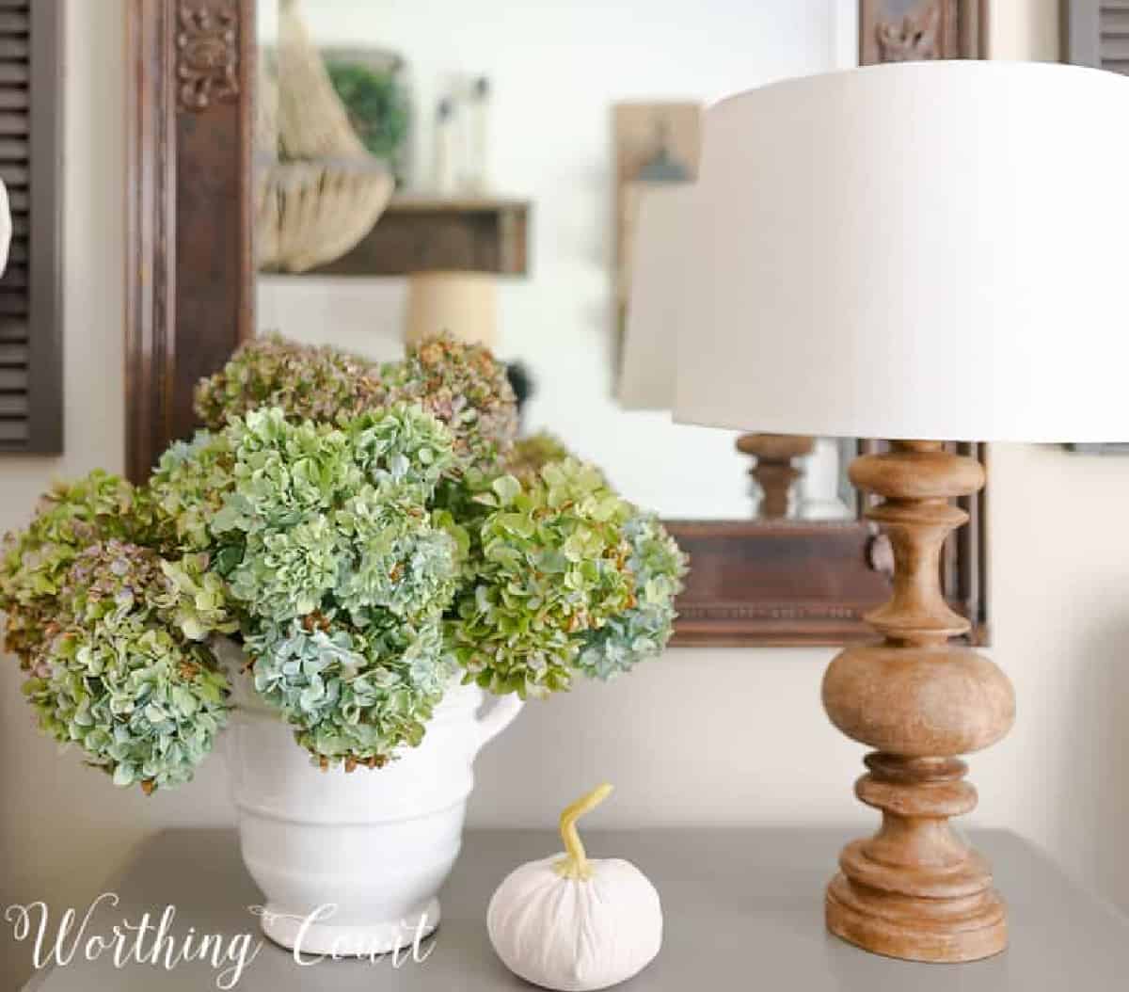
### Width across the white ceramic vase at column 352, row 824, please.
0.8 feet.

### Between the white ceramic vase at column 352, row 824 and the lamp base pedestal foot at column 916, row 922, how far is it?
1.6 feet.

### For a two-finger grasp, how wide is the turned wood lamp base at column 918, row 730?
0.5 feet.

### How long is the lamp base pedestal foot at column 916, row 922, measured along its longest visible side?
0.5 feet.

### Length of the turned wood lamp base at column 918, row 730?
1.4 feet.

